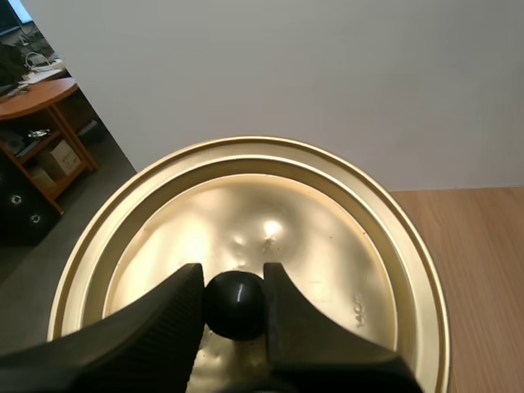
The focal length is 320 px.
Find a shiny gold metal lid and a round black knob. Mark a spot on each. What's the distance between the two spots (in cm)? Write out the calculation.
Shiny gold metal lid: pixel (239, 204), depth ≈ 15.4 cm
Round black knob: pixel (233, 295), depth ≈ 11.3 cm
Gap in the image plane ≈ 3.1 cm
Depth gap = 15.4 − 11.3 = 4.1 cm
Distance = √(gap in the image plane² + depth gap²) = √(3.1² + 4.1²) = 5.1 cm
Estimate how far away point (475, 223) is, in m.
0.475
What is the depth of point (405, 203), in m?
0.535
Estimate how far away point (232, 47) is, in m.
0.439
